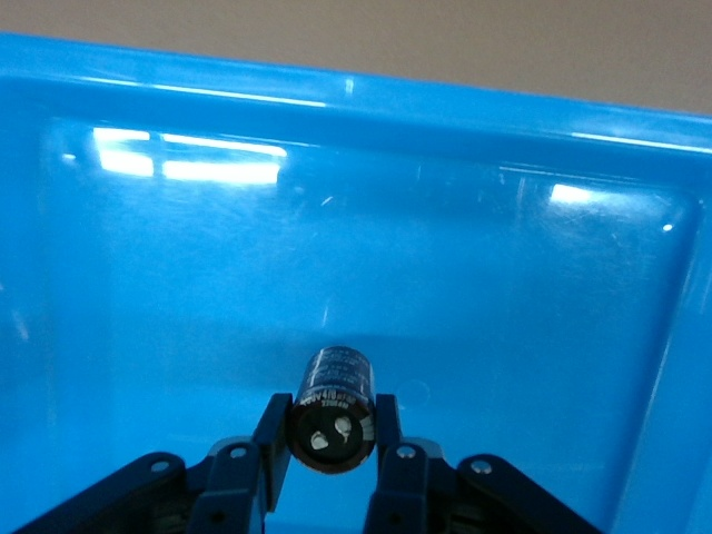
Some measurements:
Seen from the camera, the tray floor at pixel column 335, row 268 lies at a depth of 191 millimetres.
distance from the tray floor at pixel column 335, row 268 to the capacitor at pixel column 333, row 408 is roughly 69 millimetres
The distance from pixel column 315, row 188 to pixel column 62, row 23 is 118 millimetres.
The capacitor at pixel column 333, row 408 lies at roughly 138 millimetres from the camera.
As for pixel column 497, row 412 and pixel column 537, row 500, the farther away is pixel column 497, row 412.
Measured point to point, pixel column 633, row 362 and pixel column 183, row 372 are 212 millimetres apart.
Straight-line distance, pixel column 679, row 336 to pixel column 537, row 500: 146 millimetres.
